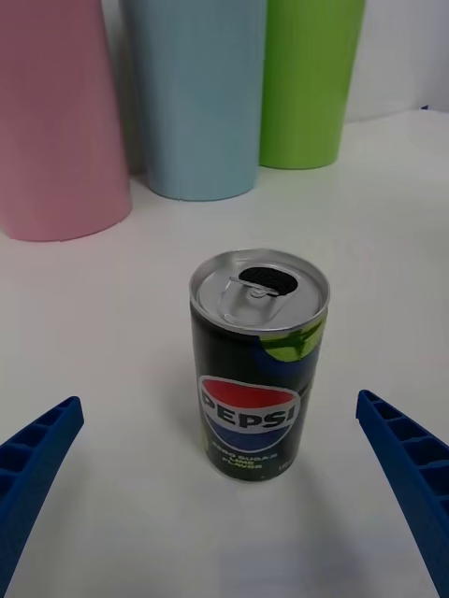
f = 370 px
Q1. Quick check: width of the aluminum can? Tell me briefly.
A1. I'd say 4.8 cm.

Q2. If I drew a straight line from the aluminum can at (259, 360) to the table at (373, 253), how long would it be? Tell me briefly.
A2. roughly 26.2 cm

Q3. Give the depth of the table relative to the camera. Tell me briefly.
A3. 34.5 cm from the camera.

